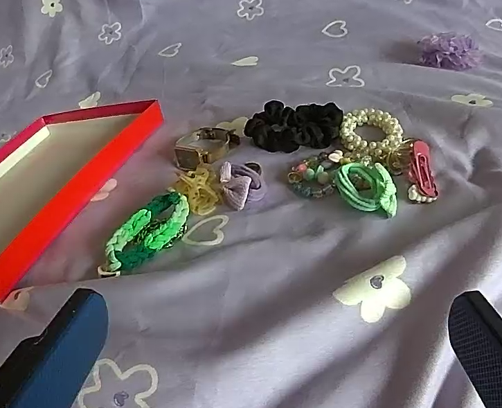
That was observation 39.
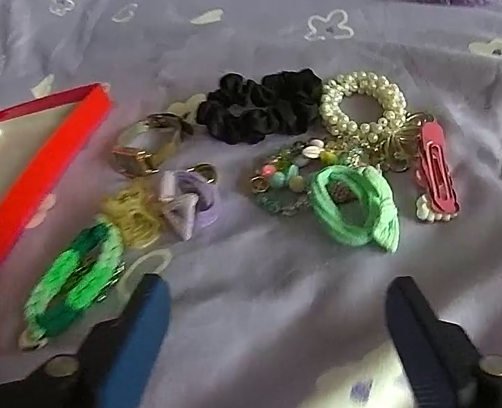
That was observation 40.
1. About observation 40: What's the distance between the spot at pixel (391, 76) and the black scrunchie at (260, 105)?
9.2 centimeters
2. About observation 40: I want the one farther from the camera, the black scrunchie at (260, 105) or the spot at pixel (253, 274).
the black scrunchie at (260, 105)
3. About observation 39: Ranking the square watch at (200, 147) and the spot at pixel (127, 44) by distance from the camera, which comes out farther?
the spot at pixel (127, 44)
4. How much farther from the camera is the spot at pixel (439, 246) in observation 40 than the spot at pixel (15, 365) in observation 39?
10.7 centimeters
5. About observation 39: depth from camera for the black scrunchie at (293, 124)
38.3 centimeters
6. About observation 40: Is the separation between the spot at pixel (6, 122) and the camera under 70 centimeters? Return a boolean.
true
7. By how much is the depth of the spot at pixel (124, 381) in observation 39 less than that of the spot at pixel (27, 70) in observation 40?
32.9 centimeters
